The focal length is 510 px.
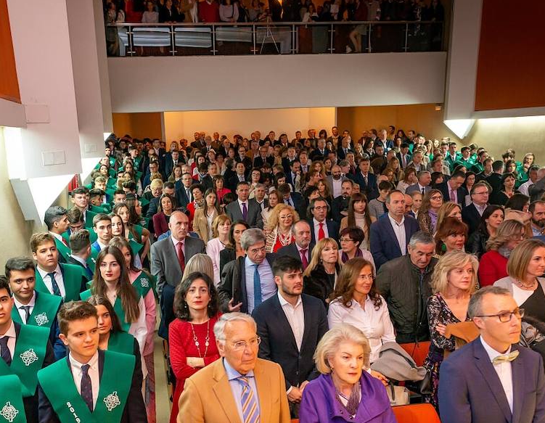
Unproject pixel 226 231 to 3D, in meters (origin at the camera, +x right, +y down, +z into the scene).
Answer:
(-0.51, 0.22, 5.66)

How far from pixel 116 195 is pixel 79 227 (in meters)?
1.42

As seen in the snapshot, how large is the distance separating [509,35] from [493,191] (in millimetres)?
7001

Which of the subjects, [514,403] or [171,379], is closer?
[514,403]

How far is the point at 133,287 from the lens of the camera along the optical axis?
4.01 meters

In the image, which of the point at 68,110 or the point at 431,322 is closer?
the point at 431,322

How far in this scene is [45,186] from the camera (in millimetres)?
6497

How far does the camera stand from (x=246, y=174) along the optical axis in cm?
1136

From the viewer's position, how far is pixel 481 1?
13.7 meters

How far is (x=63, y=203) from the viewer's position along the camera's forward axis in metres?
8.28

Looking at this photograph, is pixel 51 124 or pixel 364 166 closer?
pixel 51 124

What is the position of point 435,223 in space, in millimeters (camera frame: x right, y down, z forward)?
(2041, 146, 6365)

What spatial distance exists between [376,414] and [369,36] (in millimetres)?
12787

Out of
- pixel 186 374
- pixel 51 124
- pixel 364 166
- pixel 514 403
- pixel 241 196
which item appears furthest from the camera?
pixel 364 166

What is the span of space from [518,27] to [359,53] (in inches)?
160

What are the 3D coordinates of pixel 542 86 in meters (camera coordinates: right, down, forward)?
(6.62, -3.06, 12.55)

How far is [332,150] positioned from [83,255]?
29.4ft

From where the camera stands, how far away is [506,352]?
263cm

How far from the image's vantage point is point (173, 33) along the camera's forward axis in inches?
515

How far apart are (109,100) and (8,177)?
7.50 metres

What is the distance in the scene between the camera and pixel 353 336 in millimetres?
2648

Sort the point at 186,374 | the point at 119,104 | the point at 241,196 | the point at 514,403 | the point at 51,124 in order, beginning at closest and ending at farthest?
1. the point at 514,403
2. the point at 186,374
3. the point at 51,124
4. the point at 241,196
5. the point at 119,104

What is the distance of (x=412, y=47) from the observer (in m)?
14.1
